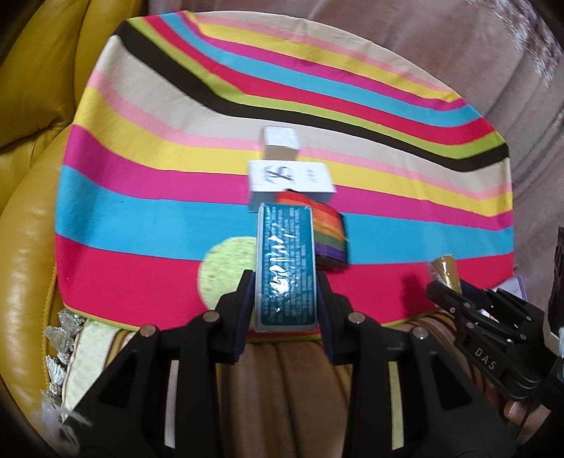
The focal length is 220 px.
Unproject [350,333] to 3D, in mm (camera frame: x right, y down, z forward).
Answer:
(24, 42, 70)

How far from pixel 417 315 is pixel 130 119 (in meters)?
0.408

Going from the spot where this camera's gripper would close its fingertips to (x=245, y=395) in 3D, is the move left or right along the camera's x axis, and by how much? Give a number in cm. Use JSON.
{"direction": "left", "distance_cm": 2.3}

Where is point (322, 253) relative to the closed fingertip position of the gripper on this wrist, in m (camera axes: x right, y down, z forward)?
(0.030, -0.009, 0.040)

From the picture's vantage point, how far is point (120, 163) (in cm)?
18.7

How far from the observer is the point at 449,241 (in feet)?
0.891

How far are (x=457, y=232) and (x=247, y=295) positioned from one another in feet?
1.226

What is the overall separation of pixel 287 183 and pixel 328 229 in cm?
5.8

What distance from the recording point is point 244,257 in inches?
7.00

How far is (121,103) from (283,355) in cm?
31.0

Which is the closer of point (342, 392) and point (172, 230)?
point (342, 392)

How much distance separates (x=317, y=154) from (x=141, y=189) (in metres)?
0.232

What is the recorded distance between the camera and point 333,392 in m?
0.105

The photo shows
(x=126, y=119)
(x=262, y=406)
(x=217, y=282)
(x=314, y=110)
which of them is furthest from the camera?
(x=314, y=110)

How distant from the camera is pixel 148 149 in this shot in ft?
0.709

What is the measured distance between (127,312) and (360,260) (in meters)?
0.233

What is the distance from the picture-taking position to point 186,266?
17.6cm

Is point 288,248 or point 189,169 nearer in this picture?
point 288,248

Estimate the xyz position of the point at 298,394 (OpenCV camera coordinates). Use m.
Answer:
(0.008, 0.107, 0.103)

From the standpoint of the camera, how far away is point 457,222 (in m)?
0.304

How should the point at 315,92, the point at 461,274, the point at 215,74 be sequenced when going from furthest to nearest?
the point at 315,92, the point at 215,74, the point at 461,274

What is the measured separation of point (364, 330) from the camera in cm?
6.7

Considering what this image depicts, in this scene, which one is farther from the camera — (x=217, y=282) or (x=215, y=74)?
(x=215, y=74)

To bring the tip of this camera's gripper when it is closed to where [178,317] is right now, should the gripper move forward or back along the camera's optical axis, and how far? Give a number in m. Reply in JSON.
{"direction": "forward", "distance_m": 0.021}

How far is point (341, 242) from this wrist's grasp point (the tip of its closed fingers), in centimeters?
8.2

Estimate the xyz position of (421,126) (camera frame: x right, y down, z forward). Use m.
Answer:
(0.369, -0.255, 0.461)

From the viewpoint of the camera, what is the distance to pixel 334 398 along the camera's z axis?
0.330 ft
